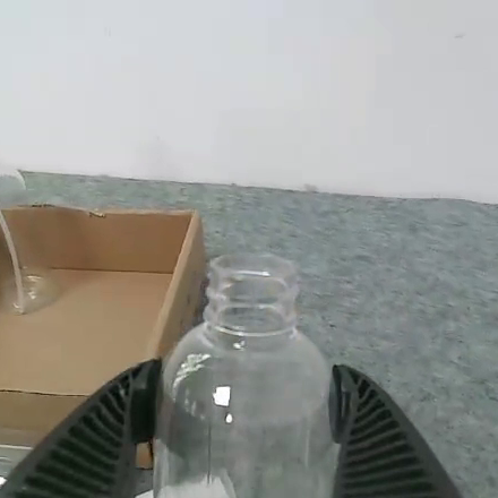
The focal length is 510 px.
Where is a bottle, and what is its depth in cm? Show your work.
Pixel: (243, 421)
Opposite edges: (160, 398), (327, 398)
Span in pixels = 327 - 160 = 167 px
Physical span ≈ 3.9 cm
Depth = focal length × physical span / span in pixels = 510 × 3.9 / 167 = 11.9 cm
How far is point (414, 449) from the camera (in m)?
0.093
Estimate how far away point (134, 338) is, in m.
0.310
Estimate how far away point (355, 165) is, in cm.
44.2
